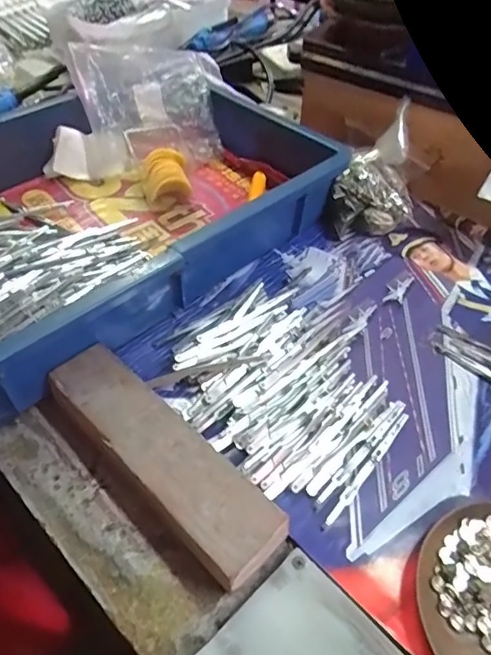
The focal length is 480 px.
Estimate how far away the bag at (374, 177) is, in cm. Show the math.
Opposite edges: (403, 98), (406, 220)
True size: about 12.2 cm
Apparent size = sqrt((406 - 403)^2 + (220 - 98)^2) = 122 px
Distance from the camera = focal length * true size / apparent size = 480 * 12.2 / 122 = 48.0 cm
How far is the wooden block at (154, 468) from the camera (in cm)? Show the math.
Opposite edges: (66, 361), (266, 561)
True size: about 18.4 cm
Apparent size = sqrt((266 - 66)^2 + (561 - 361)^2) = 283 px
Distance from the camera = focal length * true size / apparent size = 480 * 18.4 / 283 = 31.2 cm
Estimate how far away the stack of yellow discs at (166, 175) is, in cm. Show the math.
Opposite edges: (159, 147), (159, 202)
True size: about 5.6 cm
Apparent size = 202 - 147 = 55 px
Distance from the camera = focal length * true size / apparent size = 480 * 5.6 / 55 = 48.9 cm
